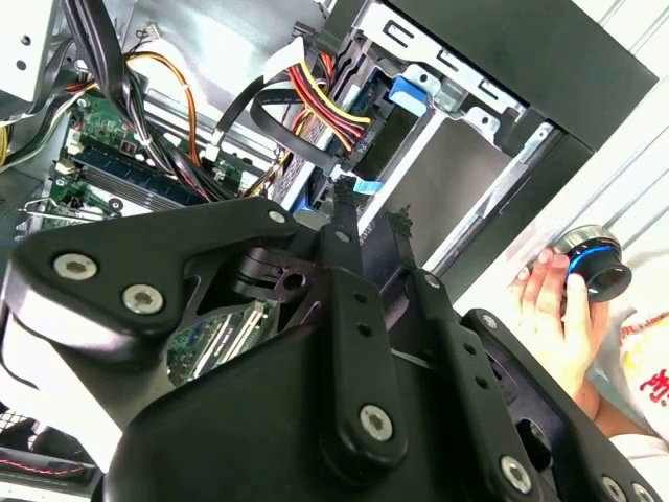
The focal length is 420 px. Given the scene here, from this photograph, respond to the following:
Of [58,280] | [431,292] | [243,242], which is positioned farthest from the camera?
[431,292]

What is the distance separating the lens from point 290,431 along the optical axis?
64mm

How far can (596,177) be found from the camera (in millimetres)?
388

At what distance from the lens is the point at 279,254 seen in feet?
0.342

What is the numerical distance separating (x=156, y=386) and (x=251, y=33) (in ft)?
0.969

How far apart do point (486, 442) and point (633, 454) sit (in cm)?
67.0

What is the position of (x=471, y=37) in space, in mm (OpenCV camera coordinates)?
(53, -80, 155)

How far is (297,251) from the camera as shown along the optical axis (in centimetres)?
11.1

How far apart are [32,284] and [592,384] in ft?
2.441

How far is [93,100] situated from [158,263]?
29.2 centimetres

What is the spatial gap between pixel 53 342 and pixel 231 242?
1.51 inches

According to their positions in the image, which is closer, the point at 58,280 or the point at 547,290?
the point at 58,280

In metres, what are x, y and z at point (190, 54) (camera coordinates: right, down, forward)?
(-0.105, -0.144, 0.306)

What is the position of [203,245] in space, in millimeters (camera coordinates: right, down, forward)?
(-27, -1, 86)

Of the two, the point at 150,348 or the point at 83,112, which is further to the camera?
the point at 83,112

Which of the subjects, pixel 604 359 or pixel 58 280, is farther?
pixel 604 359

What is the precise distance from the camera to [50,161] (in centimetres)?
33.4

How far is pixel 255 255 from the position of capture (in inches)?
3.98

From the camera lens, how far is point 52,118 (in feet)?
1.000

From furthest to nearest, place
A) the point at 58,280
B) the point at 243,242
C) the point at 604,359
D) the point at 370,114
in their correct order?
the point at 604,359 > the point at 370,114 > the point at 243,242 > the point at 58,280

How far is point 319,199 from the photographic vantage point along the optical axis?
21.0 cm

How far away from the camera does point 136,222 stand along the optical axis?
0.083 metres
